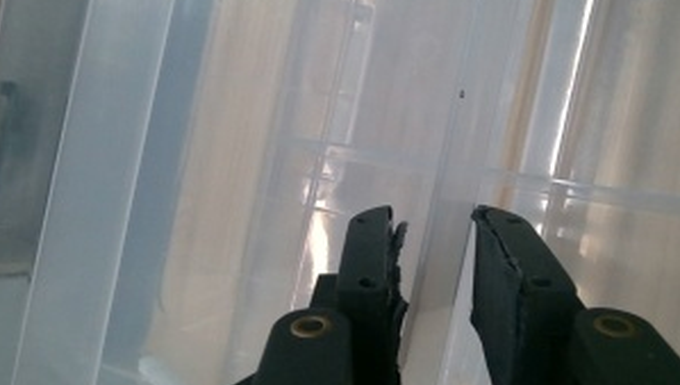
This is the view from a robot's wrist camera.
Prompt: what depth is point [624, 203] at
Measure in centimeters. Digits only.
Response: 23.8

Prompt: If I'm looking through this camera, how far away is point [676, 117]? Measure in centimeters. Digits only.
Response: 23.1

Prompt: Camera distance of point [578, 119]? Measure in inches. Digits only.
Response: 9.9

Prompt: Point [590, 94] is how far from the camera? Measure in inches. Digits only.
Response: 9.9

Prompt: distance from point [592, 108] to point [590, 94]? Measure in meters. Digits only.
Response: 0.008

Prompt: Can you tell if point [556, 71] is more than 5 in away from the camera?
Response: Yes

